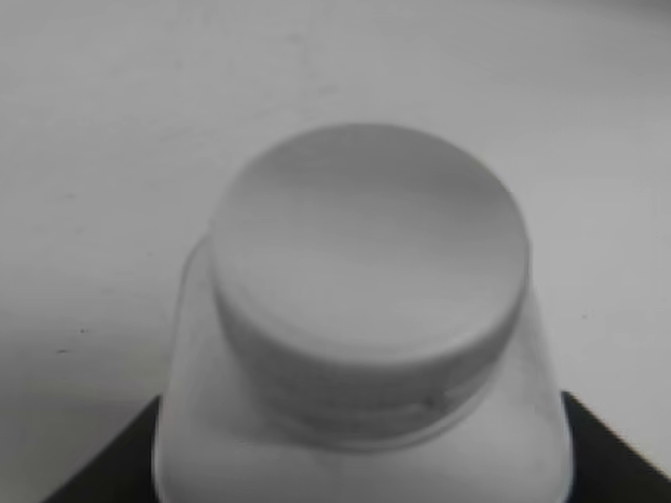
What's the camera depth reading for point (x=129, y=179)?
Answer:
I'd say 0.229 metres.
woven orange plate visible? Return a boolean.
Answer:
false
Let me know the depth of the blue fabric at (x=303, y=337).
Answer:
I don't see the blue fabric anywhere in the frame.
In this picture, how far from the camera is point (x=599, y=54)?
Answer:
About 0.271 metres.
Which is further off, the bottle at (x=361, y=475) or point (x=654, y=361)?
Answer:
That would be point (x=654, y=361).
